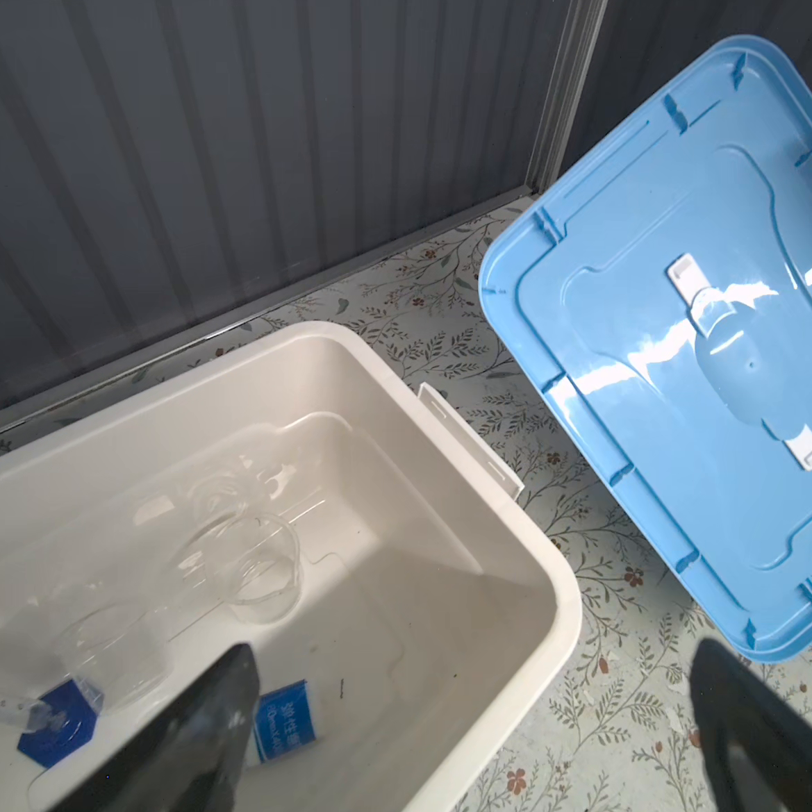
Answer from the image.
Does pushing the gripper 4.6 inches ahead make its fingertips overshoot the small plastic cup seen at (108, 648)? Yes or no? Answer: No.
In this photo, with respect to the white bin seen at (427, 633), does the small plastic cup appear left or right? Answer: Left.
Is the white handle within reach for the gripper fingertips if they can only go 4.9 inches in a straight line? Yes or no? Answer: No.
In the frame, which way do you look from the white handle to find the small plastic cup: down or up? Answer: Down.
Direction in the image for moving the white bin seen at (427, 633) to the white handle? Answer up or down. Answer: Up.
